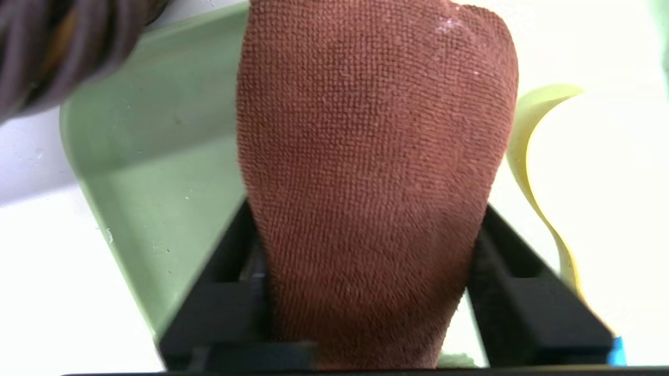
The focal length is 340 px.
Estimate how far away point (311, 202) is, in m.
0.083
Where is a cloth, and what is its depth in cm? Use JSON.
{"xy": [376, 130], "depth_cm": 7.9}
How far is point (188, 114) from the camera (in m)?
0.133
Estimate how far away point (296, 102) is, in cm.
7.7
